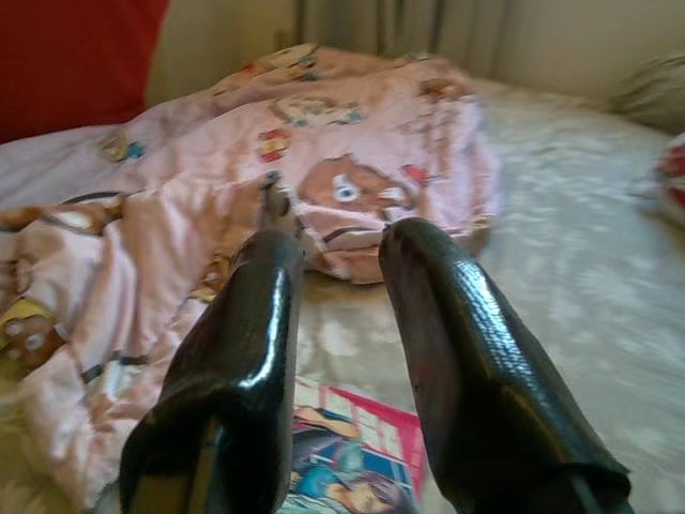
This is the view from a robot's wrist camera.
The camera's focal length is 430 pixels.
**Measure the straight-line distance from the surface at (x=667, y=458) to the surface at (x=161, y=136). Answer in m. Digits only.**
0.845

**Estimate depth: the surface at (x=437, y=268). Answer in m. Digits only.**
0.073

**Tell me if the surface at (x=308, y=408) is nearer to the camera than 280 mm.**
nope

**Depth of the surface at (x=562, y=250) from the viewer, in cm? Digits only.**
65.6

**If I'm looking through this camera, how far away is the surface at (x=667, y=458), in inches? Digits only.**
15.9

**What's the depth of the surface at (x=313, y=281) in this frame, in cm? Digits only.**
54.2

